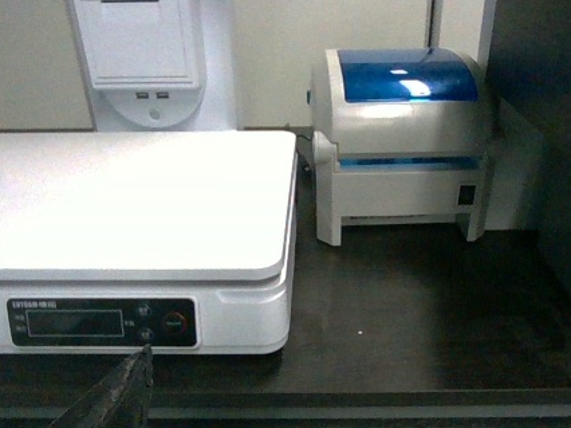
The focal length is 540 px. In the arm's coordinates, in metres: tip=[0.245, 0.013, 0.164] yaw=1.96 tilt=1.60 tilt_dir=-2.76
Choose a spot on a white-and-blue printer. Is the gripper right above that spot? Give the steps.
White-and-blue printer: pixel (401, 138)
Going straight down, the gripper lands: below the image
Gap right in the image ≈ 0.063 m
Gap up in the image ≈ 0.401 m
Image right, in the arm's axes = (cos(yaw), sin(yaw)) = (cos(1.96), sin(1.96)) = (-0.379, 0.925)
Image up, in the arm's axes = (-sin(yaw), cos(yaw)) = (-0.925, -0.379)
Move = gap right × image right + gap up × image up = 0.063 × (-0.379, 0.925) + 0.401 × (-0.925, -0.379) = (-0.395, -0.094) m
Goal = tip + move = (0.245, 0.013) + (-0.395, -0.094) = (-0.150, -0.081) m
Length of the move = √((-0.395)² + (-0.094)²) = 0.406 m
Lined up (within 0.02 m)? 0.406 ≥ 0.02, so no
